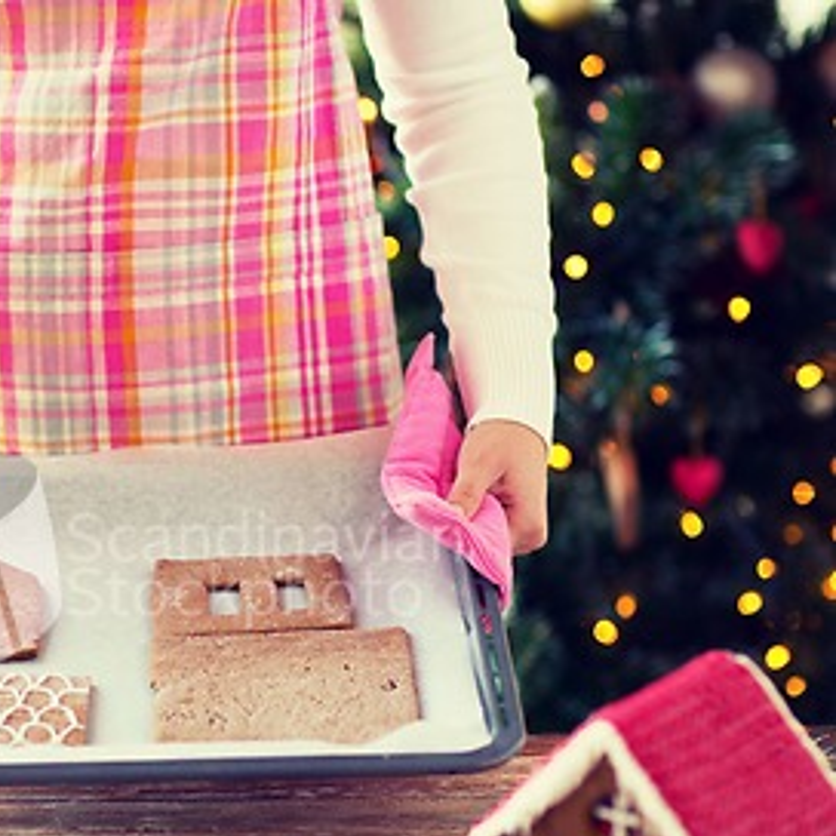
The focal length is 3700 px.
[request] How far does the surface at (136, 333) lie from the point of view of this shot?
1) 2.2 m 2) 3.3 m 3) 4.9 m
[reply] 1
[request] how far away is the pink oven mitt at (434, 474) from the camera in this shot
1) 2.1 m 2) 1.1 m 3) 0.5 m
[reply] 1
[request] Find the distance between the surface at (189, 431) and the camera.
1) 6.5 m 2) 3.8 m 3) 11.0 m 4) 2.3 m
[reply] 4
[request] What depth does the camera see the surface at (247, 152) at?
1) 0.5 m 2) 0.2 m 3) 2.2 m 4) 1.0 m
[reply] 3
